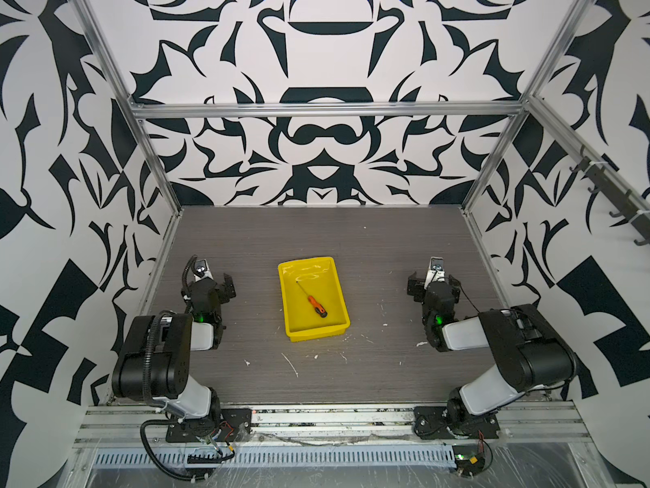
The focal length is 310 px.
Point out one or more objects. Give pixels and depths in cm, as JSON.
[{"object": "white slotted cable duct", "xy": [414, 456], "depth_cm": 71.6}, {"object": "green circuit board", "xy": [469, 461], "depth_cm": 71.2}, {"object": "aluminium front rail", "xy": [559, 423], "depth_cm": 76.6}]
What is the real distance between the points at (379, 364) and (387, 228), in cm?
53.0
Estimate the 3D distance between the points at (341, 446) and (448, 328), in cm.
37.6
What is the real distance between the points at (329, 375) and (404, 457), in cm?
24.6
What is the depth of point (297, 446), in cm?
72.6
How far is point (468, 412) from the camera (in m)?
0.641
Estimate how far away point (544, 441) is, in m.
0.733
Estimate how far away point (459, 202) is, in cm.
128.5
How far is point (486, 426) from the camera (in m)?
0.747
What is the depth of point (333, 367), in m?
0.845
